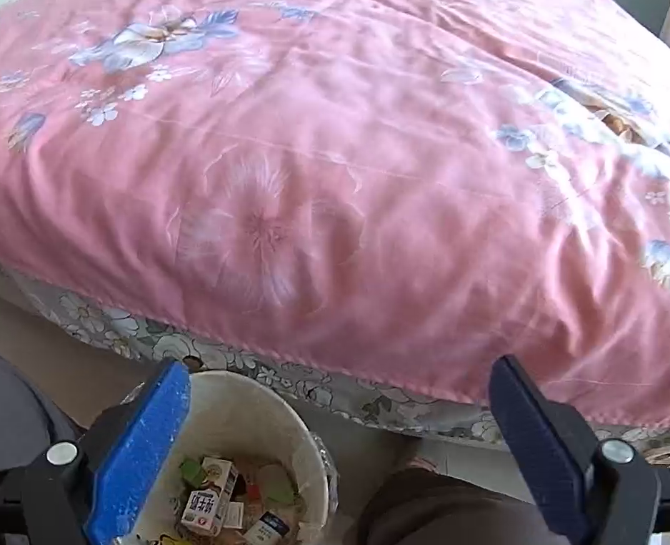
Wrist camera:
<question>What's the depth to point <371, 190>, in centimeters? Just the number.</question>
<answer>31.7</answer>
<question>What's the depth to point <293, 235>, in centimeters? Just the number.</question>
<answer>32.0</answer>
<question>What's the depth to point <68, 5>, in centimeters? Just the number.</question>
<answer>65.7</answer>
